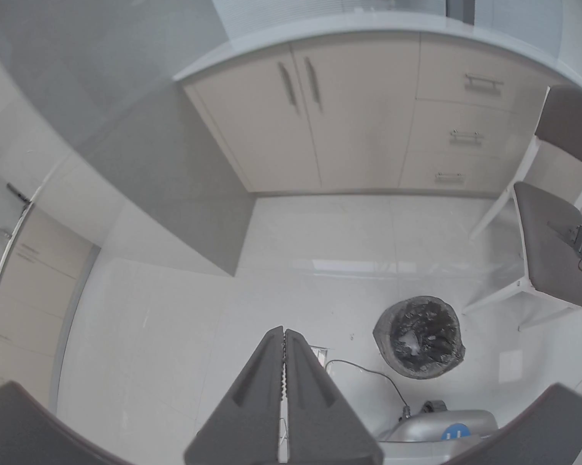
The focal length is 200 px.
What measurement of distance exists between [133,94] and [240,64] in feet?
1.103

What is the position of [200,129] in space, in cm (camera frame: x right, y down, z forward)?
(-35.9, -41.2, 68.7)

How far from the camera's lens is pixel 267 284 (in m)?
0.922

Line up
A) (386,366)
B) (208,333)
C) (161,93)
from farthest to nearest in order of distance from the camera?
(208,333)
(386,366)
(161,93)

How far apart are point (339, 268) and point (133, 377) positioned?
130.3 centimetres

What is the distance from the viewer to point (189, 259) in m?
0.822

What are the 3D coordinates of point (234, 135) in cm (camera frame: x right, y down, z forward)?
(-23.5, -41.0, 76.1)

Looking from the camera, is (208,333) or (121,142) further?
(208,333)

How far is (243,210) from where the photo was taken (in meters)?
1.057

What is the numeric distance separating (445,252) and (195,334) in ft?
4.173

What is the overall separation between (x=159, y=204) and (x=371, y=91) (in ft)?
2.503

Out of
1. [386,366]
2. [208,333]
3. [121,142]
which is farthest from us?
[208,333]

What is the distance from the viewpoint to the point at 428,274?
766 millimetres

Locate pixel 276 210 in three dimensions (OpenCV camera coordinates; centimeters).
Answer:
(-8.3, -12.8, 113.6)

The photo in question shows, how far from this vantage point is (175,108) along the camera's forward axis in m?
0.551

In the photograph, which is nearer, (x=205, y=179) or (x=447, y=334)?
(x=447, y=334)

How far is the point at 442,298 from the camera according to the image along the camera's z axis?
0.700 meters

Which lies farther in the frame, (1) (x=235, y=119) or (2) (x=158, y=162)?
(1) (x=235, y=119)

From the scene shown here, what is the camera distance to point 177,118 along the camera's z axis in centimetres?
57.0

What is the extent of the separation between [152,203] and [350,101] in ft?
2.336

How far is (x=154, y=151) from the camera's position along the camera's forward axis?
1.640ft

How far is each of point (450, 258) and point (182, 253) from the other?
3.928 ft

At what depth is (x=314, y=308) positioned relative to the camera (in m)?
0.820
